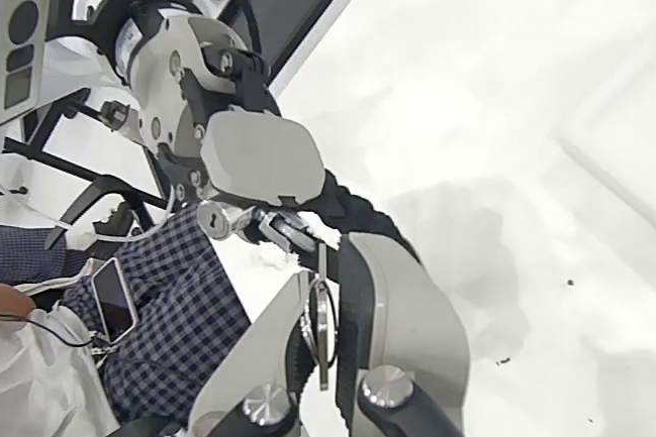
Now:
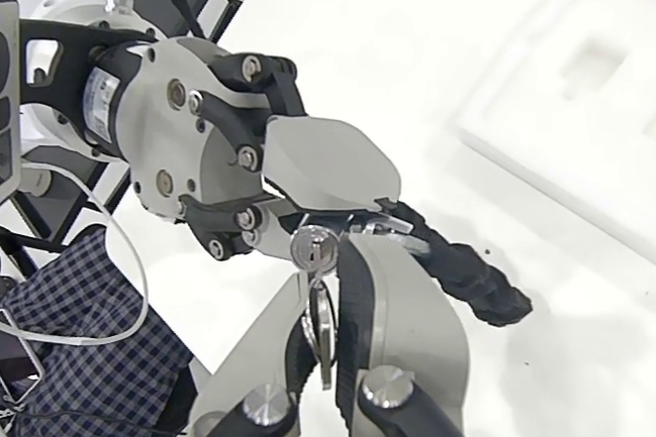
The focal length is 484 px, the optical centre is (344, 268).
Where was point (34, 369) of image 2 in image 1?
[130, 317]
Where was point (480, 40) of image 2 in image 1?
[607, 38]
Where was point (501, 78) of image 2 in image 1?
[622, 83]
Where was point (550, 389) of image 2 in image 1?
out of view
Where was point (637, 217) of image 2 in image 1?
out of view
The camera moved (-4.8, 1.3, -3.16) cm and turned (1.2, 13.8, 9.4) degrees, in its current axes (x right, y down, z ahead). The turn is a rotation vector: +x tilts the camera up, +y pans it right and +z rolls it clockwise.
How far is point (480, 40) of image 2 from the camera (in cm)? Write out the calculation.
In image 1: (607, 38)
Lens distortion: too large to triangulate
Depth ~ 48.9 cm
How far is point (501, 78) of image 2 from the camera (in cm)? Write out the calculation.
In image 1: (622, 83)
Lens distortion: too large to triangulate
Depth ~ 44.5 cm
